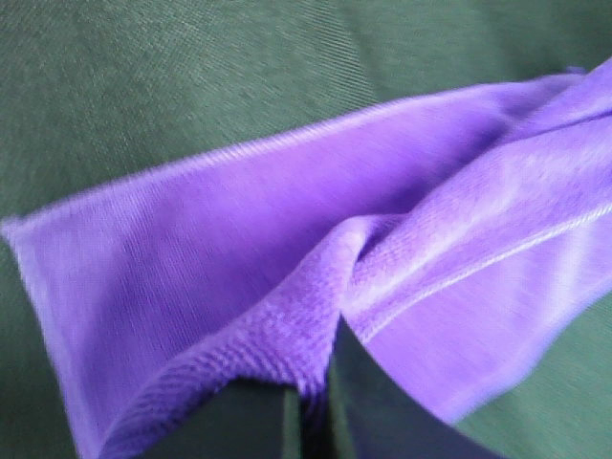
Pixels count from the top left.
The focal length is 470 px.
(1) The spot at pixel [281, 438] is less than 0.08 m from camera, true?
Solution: Yes.
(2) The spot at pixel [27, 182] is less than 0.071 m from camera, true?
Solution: No.
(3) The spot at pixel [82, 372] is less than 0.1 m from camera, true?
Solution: No.
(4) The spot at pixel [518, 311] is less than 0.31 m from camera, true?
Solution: Yes.
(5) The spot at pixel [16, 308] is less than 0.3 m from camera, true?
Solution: Yes.
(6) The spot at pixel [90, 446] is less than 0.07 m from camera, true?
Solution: No.
